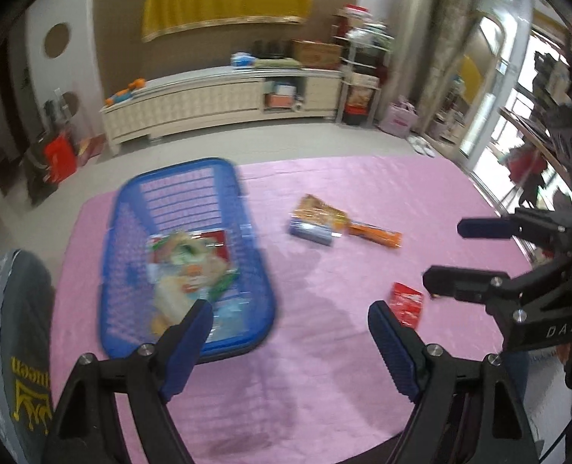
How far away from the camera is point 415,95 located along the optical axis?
1.578 m

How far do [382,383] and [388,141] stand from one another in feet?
5.917

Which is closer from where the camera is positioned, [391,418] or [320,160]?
[391,418]

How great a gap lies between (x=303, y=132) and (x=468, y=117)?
1.399 m

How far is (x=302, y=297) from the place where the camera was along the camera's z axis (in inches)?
12.96

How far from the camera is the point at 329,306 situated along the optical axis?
1.056ft

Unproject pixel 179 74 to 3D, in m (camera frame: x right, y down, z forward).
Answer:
(-0.775, -1.151, 1.276)

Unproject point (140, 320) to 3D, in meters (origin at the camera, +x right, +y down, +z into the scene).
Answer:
(-0.180, 0.107, 0.232)

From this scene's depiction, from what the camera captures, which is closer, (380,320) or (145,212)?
(380,320)

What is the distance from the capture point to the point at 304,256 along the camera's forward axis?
37.4cm

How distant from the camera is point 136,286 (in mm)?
255

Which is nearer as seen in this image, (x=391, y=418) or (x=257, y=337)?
(x=257, y=337)

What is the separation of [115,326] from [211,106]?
1.549 meters

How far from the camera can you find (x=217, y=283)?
318 mm

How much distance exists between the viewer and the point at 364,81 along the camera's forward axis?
4.595 ft

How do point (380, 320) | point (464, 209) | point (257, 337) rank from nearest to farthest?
point (380, 320) < point (257, 337) < point (464, 209)

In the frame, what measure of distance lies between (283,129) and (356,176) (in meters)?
1.203

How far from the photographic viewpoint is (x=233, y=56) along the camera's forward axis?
50.70 inches

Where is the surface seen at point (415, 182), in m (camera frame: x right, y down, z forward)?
(0.341, -0.132, 0.540)

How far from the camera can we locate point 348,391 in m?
0.243

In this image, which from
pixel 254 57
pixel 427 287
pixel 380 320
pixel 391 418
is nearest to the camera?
pixel 380 320

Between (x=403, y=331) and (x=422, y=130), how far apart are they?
2.279 meters

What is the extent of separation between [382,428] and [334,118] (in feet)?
6.335
